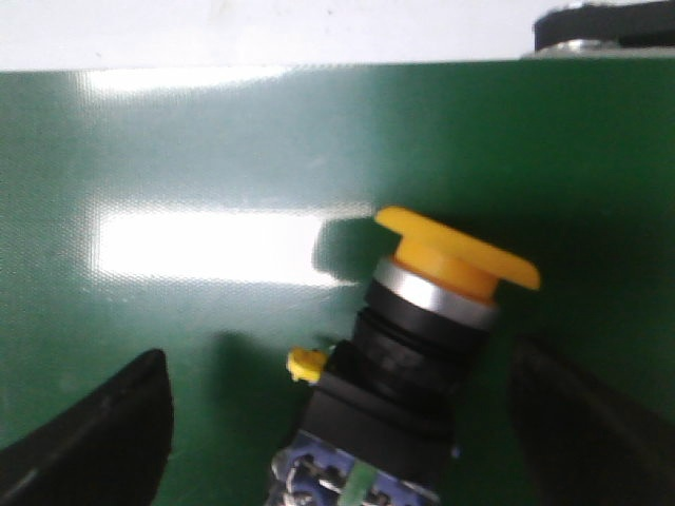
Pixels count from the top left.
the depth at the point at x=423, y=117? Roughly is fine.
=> 13 cm
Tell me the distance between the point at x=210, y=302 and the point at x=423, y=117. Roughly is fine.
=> 7 cm
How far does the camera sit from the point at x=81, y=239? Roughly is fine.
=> 14 cm
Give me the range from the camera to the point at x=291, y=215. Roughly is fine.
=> 14 cm
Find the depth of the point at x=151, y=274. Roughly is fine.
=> 14 cm
